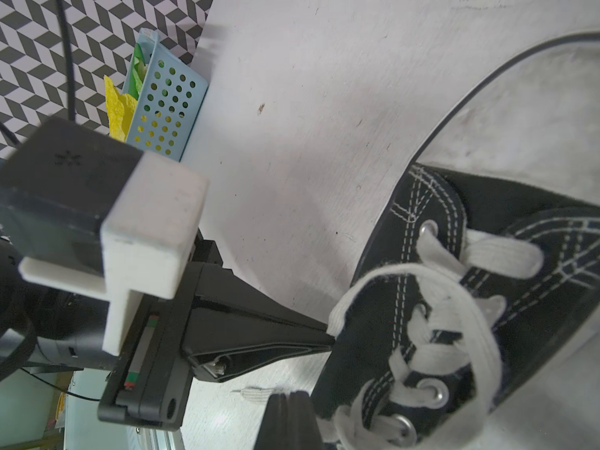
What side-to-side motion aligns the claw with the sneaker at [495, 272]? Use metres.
Close to 0.075 metres to the right.

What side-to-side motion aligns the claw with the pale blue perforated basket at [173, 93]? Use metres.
Close to 0.133 metres to the left.

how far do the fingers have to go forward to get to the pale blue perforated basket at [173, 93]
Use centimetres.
Around 36.5 centimetres forward.

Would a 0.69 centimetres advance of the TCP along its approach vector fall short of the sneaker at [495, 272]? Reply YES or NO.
YES.

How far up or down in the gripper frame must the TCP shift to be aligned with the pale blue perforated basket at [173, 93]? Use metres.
Go 0.099 metres up.

